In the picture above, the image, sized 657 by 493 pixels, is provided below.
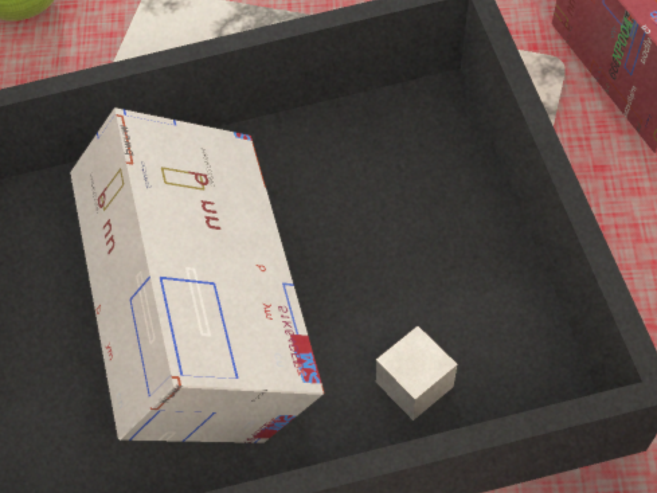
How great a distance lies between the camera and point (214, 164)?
649 millimetres

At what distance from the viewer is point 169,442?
0.636m

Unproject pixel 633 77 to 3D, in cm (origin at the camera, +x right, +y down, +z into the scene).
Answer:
(19.2, -10.7, 71.8)

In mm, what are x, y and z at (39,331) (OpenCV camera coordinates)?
(-179, 52, 675)

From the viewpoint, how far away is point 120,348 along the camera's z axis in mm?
588

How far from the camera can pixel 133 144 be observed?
0.619 meters

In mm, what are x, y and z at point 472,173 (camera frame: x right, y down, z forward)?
(92, -47, 724)

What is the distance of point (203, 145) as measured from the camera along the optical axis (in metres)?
0.653

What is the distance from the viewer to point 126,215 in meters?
0.599

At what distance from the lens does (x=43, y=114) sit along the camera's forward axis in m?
0.691

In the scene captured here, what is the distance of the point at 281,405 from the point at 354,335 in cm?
9.1

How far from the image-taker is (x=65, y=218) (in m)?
0.717

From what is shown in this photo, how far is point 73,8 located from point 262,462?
385 mm

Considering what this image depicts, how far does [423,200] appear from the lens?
714mm
